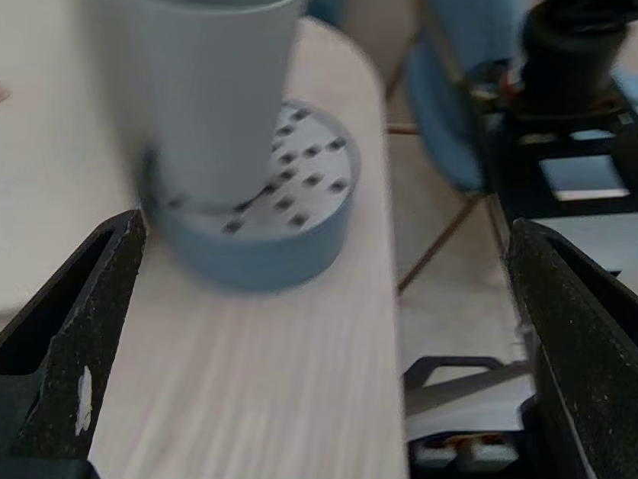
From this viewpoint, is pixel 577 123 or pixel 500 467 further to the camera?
pixel 500 467

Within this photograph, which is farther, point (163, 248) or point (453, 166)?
point (453, 166)

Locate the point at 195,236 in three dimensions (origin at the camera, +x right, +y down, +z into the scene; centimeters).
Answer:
(-6.4, -0.2, 25.4)

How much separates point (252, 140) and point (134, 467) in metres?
0.163

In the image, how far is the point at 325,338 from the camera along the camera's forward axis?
273 mm

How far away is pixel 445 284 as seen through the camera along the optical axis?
1.233 m

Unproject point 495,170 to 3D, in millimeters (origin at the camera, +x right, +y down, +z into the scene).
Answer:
(152, -60, 445)

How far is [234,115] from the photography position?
0.210 m

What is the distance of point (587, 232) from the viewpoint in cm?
39.3

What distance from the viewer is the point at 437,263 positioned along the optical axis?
1271 millimetres

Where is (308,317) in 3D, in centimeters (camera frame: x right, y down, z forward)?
(-0.7, 4.4, 28.1)

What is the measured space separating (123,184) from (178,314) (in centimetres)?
7.8

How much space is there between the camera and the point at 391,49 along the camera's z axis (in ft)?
4.580

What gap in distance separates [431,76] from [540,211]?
64.3cm

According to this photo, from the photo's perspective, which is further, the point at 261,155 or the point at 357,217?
the point at 357,217

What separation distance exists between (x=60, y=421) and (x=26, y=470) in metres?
0.019

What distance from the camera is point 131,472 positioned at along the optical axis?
223 mm

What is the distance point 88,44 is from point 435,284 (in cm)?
111.6

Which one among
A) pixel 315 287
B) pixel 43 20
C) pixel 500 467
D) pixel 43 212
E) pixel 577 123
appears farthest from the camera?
pixel 500 467

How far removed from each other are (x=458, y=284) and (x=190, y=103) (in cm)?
111.5

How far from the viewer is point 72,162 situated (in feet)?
0.695

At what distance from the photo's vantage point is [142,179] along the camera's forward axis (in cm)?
27.4

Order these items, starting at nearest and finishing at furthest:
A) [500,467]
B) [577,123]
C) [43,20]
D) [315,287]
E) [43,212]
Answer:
[43,20] < [43,212] < [315,287] < [577,123] < [500,467]
